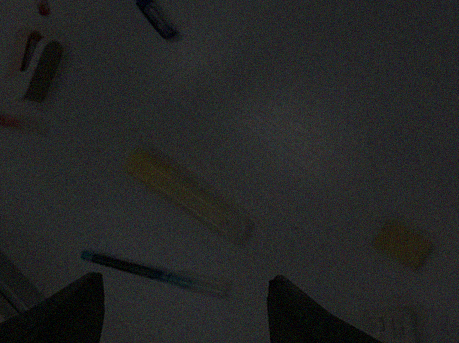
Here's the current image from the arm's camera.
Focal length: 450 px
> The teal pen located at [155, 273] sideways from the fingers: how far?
left: 0.034 m
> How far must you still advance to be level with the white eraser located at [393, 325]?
0.065 m
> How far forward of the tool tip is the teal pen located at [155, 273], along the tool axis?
0.135 m
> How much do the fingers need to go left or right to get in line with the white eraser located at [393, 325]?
right: 0.136 m
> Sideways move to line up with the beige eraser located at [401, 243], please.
right: 0.139 m
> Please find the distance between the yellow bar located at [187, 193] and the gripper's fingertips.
0.217 m
